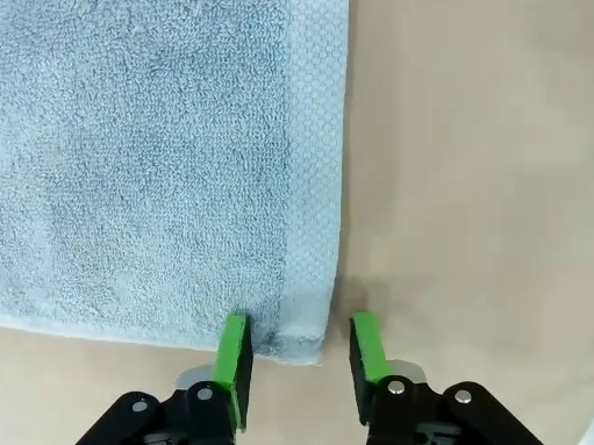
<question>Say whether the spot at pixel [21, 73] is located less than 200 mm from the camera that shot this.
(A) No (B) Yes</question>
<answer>B</answer>
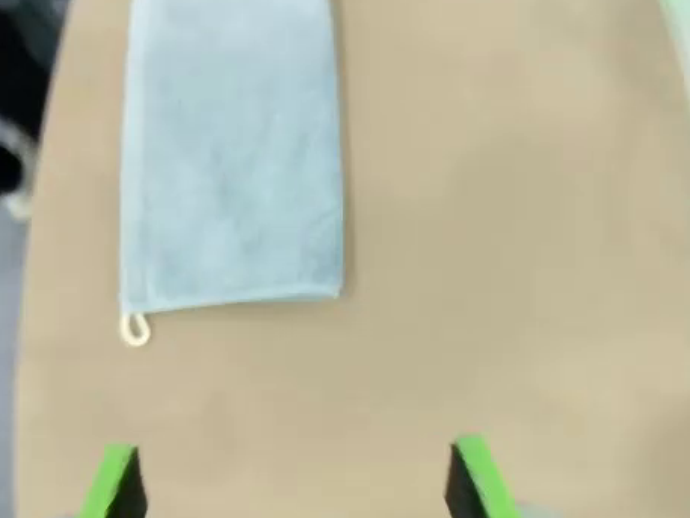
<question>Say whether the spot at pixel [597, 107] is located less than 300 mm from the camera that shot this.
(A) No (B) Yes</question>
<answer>A</answer>
